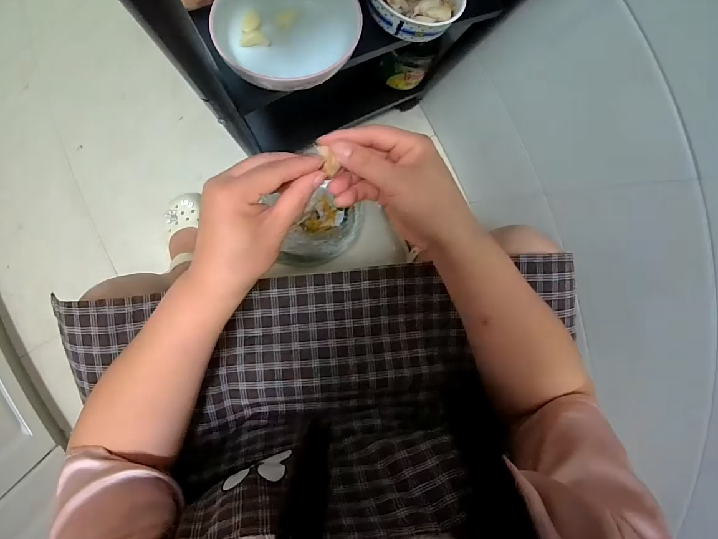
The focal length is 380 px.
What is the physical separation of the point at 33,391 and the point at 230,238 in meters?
0.919

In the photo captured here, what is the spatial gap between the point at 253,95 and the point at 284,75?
0.112ft

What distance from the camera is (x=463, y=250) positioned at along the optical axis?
282mm

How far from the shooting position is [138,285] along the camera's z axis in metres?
0.383

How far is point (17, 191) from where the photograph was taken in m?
0.671

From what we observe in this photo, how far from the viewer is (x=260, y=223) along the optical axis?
26.8 cm

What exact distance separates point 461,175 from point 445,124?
12.8cm

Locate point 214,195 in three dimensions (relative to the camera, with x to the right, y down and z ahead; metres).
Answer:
(-0.099, -0.052, 0.250)

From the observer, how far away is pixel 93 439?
9.70 inches

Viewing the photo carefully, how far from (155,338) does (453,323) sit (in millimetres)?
293

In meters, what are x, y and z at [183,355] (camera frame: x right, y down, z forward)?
(-0.134, 0.068, 0.269)

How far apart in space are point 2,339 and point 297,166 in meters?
0.953

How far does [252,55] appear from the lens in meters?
0.312

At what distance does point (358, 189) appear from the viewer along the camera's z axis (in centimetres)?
31.8

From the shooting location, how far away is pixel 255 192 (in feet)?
0.841

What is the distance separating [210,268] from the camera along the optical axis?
0.263 m

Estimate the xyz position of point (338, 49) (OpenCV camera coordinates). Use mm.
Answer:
(-12, -212, 327)
